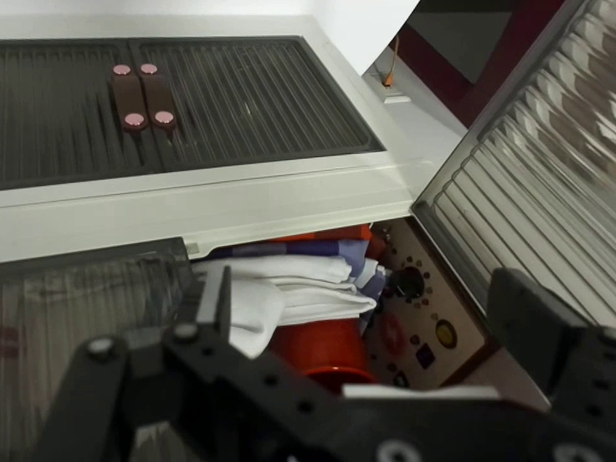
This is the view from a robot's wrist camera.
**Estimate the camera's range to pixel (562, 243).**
Estimated at 303 mm.

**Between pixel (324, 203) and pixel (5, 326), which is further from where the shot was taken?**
Pixel (324, 203), I'd say.

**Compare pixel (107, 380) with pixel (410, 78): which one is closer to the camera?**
Should be pixel (107, 380).

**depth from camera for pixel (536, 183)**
It's roughly 311 mm from the lens.

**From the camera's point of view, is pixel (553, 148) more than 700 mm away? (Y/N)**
N

